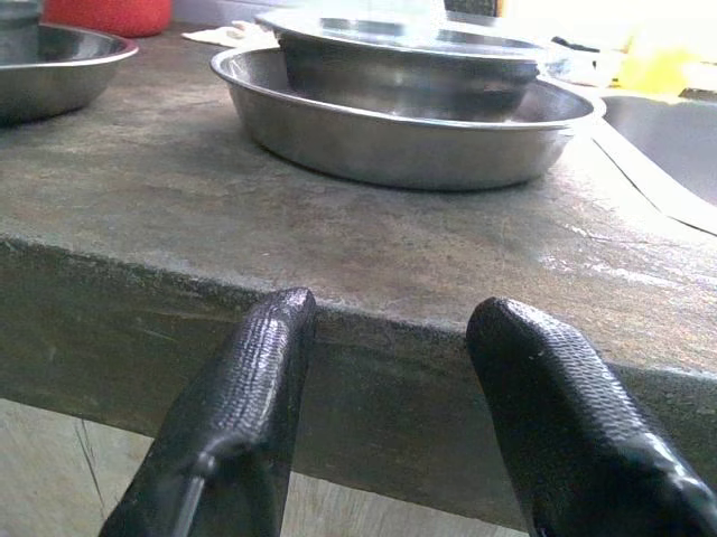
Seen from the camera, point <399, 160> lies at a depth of 17 centimetres.
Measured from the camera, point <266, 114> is 18 centimetres away.
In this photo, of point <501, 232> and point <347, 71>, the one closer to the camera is point <501, 232>.
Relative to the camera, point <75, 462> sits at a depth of 23 centimetres.
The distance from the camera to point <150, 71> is 33 centimetres.
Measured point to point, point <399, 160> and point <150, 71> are 26 centimetres apart.
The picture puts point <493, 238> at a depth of 15 centimetres.
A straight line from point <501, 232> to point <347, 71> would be 9 centimetres long.
